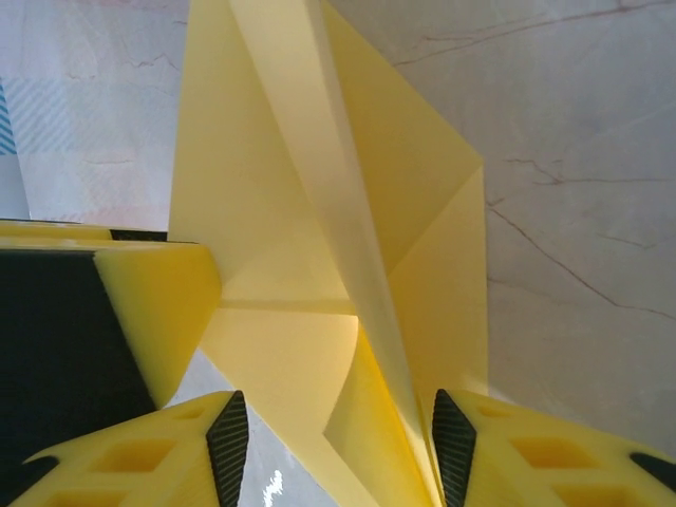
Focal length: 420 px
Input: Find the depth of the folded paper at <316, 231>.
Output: 11.9 cm
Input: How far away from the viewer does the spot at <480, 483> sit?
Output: 6.5 cm
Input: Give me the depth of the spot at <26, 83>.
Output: 35.2 cm
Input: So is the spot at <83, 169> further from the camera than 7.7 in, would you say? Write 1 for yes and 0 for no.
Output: 1
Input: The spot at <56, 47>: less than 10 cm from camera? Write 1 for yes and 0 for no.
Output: 0
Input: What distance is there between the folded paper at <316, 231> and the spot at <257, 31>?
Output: 5.9 cm
